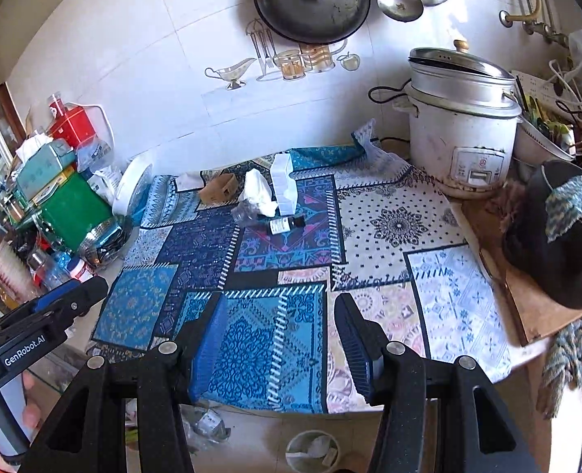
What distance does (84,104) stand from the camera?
514mm

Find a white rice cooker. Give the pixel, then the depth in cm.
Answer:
(462,139), 33.1 cm

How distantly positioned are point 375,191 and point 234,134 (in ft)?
1.260

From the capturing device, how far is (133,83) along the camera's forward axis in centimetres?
49.7

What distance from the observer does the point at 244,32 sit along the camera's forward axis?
42.7cm

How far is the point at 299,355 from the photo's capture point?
30.7cm

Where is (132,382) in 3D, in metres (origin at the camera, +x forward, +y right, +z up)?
(0.059, -0.050, -0.047)

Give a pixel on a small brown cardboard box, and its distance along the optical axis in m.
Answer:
(219, 188), 0.646 m

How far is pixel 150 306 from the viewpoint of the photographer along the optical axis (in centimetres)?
42.2

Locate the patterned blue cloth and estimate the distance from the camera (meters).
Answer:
(286, 253), 0.444 meters

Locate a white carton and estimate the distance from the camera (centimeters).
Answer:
(284, 186), 46.4 centimeters

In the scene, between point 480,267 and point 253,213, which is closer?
point 480,267

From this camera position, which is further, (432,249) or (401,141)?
(401,141)

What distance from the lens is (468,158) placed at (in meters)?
0.344

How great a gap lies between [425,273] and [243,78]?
1.841ft

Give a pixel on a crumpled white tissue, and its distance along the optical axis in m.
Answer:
(260, 190), 0.489 m

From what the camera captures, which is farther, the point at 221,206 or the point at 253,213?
the point at 221,206

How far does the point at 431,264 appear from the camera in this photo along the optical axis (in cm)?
35.2

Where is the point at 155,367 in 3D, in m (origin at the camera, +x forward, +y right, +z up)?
(0.064, -0.042, -0.042)

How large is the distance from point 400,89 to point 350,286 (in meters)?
0.482

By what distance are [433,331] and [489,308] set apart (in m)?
0.100

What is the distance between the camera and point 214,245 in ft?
1.661

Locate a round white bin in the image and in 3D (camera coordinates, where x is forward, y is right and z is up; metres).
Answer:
[313,452], at (0.619, 0.087, -0.728)
